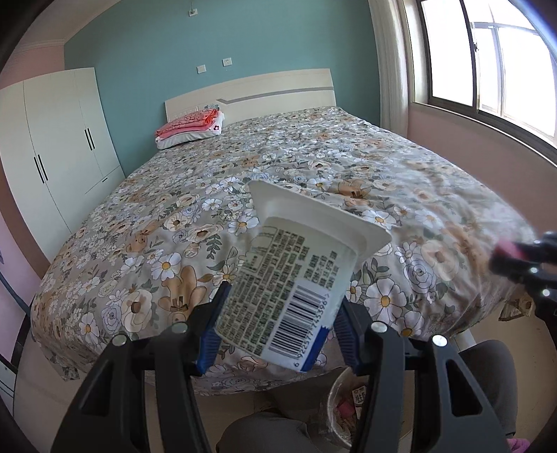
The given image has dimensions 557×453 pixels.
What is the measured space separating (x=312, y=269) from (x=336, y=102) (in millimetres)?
2457

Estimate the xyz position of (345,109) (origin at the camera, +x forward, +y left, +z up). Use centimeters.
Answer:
(206.4, -72.9, 129.6)

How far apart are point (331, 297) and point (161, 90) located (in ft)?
8.655

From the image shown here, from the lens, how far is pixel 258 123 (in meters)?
1.783

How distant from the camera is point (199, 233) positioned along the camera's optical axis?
1.685 feet

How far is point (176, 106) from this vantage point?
1.863 meters

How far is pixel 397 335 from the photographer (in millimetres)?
67

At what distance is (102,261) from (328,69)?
7.973ft

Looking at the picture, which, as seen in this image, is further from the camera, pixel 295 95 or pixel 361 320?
pixel 295 95

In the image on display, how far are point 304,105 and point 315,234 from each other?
2272mm

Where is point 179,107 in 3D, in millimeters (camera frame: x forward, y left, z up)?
(1872, 1057, 1273)

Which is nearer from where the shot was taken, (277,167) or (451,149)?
(277,167)

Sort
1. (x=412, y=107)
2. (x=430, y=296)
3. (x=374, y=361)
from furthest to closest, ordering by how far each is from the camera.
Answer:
(x=412, y=107)
(x=430, y=296)
(x=374, y=361)

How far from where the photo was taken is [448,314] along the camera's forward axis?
0.934 feet

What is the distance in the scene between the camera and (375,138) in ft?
3.203

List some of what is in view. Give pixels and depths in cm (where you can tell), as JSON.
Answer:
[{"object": "white yoghurt cup", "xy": [297, 280], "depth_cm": 7.3}, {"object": "window", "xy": [491, 57]}]

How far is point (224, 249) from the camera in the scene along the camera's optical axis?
44.9 cm

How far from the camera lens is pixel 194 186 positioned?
2.534 feet
